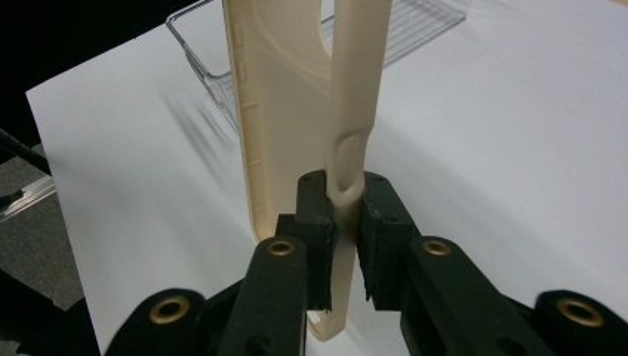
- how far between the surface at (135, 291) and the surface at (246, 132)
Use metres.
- 0.136m
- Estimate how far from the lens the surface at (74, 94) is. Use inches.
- Maybe 13.4in.
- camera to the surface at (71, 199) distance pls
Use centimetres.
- It's roughly 26.3cm from the lens.
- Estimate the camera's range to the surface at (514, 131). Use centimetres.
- Depth: 23.6cm.
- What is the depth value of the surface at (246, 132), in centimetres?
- 16.7cm, roughly.
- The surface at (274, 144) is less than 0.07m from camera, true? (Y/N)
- N
